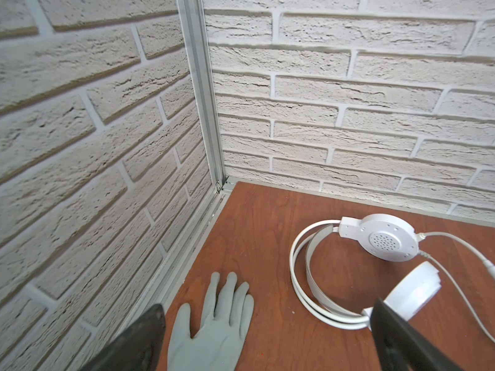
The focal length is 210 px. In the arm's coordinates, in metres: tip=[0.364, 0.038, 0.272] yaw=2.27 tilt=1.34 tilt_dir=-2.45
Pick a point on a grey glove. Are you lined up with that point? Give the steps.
Grey glove: pixel (215, 323)
Spot straight below the gripper: below the picture
Error right in the picture ≈ -0.074 m
Error up in the picture ≈ 0.080 m
Picture right, in the arm's axes = (cos(yaw), sin(yaw)) = (cos(2.27), sin(2.27)) = (-0.644, 0.765)
Picture up, in the arm's axes = (-sin(yaw), cos(yaw)) = (-0.765, -0.644)
Move = error right * picture right + error up * picture up = -0.074 * (-0.644, 0.765) + 0.080 * (-0.765, -0.644) = (-0.014, -0.108) m
Goal = tip + move = (0.364, 0.038) + (-0.014, -0.108) = (0.350, -0.070) m
Distance to move = sqrt((-0.014)^2 + (-0.108)^2) = 0.109 m
Lined up (within 0.02 m)? 0.109 >= 0.02, so no
